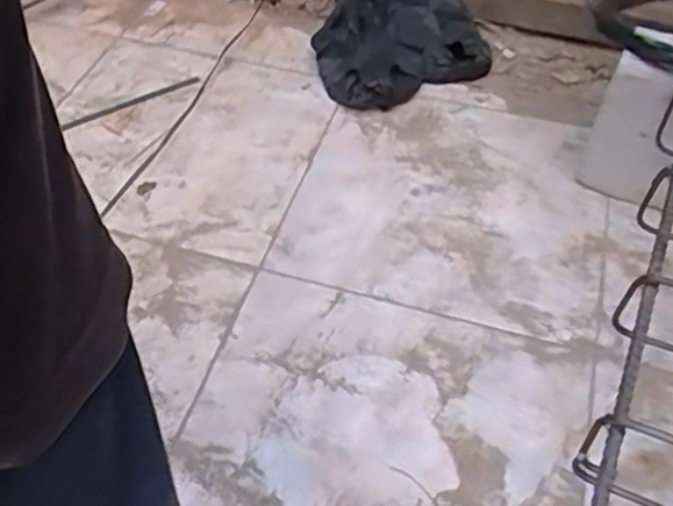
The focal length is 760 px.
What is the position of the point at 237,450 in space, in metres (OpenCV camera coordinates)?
(-0.100, 0.200, 0.768)

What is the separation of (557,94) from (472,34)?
6.75 inches

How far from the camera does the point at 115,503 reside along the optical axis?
0.971 feet

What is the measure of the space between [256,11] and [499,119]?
0.491 m

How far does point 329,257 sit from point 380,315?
10.8 centimetres

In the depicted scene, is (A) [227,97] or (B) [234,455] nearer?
(B) [234,455]

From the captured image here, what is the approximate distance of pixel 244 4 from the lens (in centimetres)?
138.6

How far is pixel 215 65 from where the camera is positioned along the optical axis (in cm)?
123.1

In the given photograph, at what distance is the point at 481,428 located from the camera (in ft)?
2.624

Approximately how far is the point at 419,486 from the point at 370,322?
202mm

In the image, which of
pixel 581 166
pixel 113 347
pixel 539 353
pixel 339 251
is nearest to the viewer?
pixel 113 347

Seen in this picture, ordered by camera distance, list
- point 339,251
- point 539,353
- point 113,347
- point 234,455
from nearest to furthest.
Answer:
point 113,347
point 234,455
point 539,353
point 339,251

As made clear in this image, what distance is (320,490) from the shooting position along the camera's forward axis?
2.444 feet

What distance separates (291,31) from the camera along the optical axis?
51.01 inches

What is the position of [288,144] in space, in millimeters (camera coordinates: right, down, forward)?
(-69, -157, 1096)

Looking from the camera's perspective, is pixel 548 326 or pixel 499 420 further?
pixel 548 326

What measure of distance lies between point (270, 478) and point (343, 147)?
512 millimetres

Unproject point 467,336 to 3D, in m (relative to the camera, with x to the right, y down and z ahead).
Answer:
(0.149, 0.095, 0.874)

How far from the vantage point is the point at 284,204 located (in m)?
1.011

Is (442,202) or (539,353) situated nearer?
(539,353)

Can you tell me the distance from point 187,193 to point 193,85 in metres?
0.237

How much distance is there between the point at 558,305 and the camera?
0.906 metres

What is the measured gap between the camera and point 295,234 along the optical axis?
0.980m
